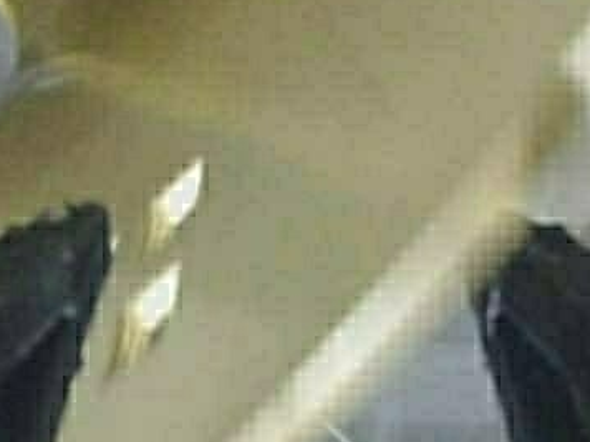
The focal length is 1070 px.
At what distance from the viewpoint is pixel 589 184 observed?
38.00 inches

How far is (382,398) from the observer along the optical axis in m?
1.153

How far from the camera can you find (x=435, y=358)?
111.0 cm

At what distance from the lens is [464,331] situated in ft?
3.527
